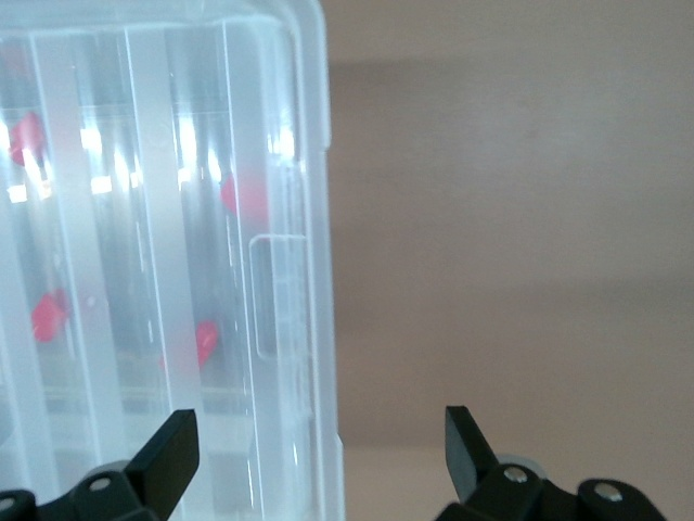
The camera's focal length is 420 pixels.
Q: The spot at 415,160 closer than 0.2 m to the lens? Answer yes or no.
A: No
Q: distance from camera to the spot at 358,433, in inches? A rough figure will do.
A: Somewhere near 18 in.
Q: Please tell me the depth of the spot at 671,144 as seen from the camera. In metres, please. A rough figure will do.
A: Around 0.40 m.
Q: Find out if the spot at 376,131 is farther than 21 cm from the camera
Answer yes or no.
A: Yes
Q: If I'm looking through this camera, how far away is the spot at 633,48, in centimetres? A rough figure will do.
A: I'd estimate 39 cm.
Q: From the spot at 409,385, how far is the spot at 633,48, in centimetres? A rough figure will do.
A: Just about 40 cm.
